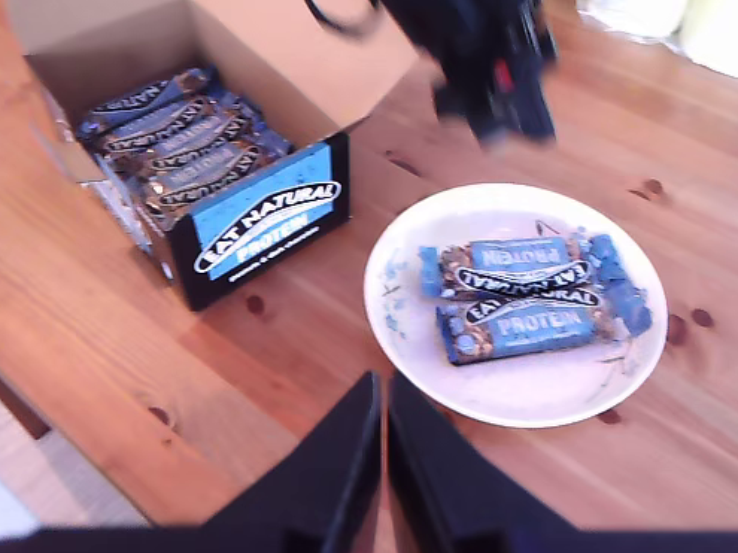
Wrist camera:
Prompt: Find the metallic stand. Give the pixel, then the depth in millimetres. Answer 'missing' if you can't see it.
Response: missing

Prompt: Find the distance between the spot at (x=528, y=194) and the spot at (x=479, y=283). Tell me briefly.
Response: Somewhere around 91 millimetres.

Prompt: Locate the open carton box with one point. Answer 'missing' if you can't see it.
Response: (x=264, y=225)

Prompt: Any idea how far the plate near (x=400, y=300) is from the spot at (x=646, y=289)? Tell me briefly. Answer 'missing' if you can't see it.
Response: 164 millimetres or so.

